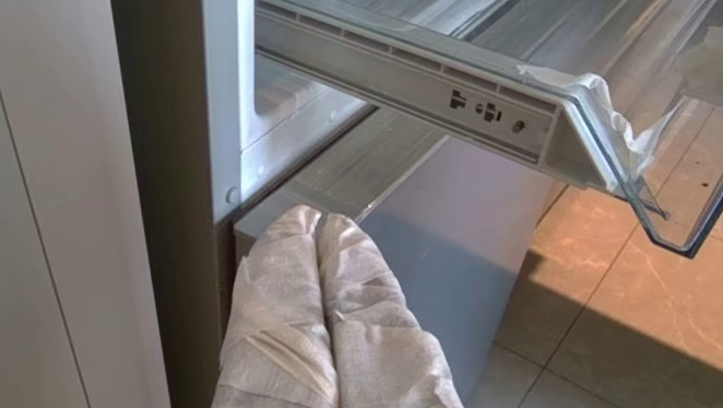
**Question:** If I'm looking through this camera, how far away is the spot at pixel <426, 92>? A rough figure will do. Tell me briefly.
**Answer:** The spot at pixel <426, 92> sits 40 cm from the camera.

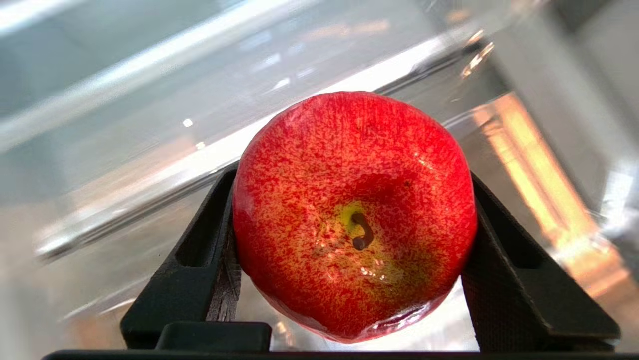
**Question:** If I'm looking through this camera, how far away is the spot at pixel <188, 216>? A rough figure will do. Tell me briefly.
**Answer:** The spot at pixel <188, 216> sits 32 cm from the camera.

